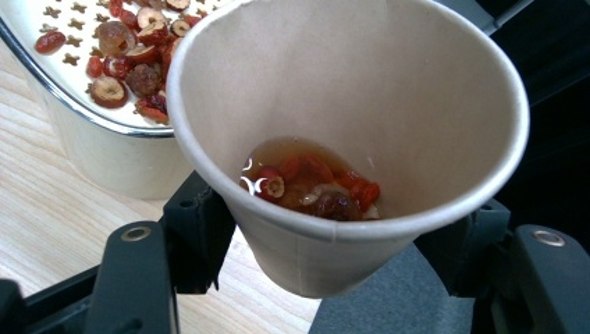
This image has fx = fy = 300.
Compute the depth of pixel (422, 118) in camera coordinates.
approximately 0.088 meters
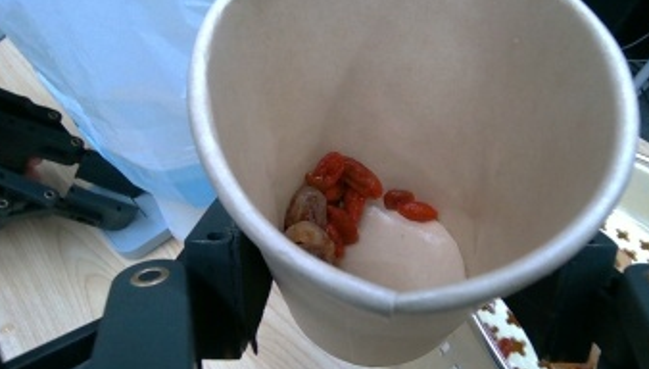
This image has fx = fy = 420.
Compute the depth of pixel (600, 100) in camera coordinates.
approximately 0.066 meters
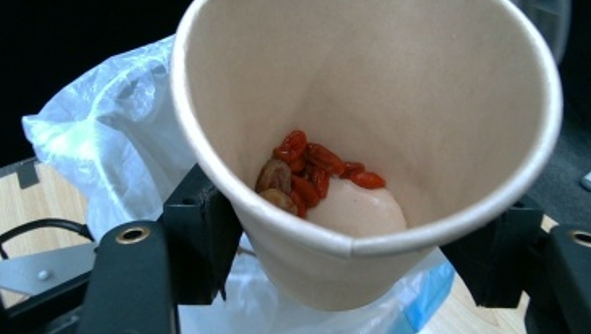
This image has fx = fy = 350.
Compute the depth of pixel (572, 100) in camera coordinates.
approximately 1.411 meters
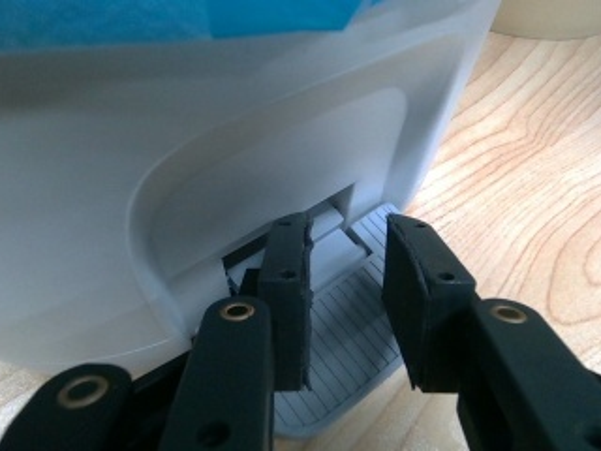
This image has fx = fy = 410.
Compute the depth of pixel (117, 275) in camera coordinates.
approximately 0.072 meters
